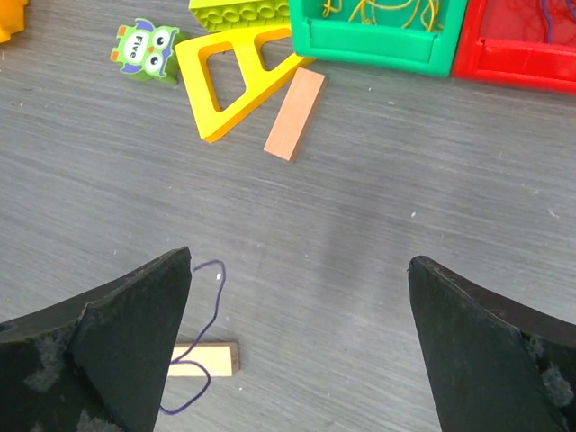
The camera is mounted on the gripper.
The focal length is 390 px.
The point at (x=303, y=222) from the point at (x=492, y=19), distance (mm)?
about 213 mm

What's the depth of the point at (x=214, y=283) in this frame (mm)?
about 347 mm

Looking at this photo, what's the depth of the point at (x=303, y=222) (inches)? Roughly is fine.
about 13 in

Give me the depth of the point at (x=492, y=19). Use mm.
about 286 mm

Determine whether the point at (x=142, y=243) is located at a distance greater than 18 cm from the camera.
yes

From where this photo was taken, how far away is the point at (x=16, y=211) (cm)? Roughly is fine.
about 43 cm

